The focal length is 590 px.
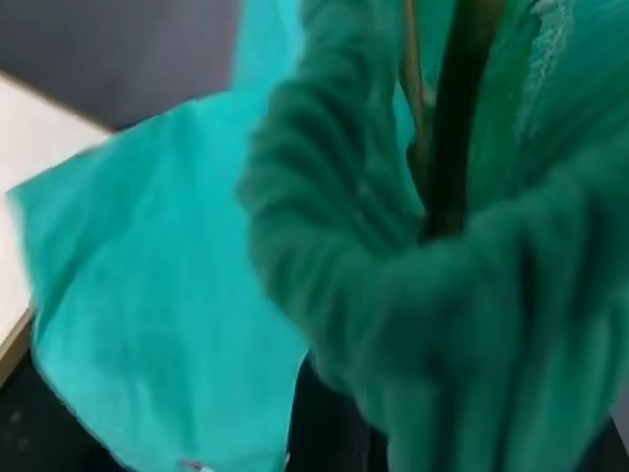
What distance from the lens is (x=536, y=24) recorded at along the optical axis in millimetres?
95

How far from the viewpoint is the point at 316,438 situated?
6.7 cm

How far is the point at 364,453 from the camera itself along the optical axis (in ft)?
0.217

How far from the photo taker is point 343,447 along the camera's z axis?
0.066 m

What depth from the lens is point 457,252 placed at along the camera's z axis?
6.5cm

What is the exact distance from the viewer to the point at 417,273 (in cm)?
6.3

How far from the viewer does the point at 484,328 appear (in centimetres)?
6.2

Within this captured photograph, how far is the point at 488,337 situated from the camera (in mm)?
63
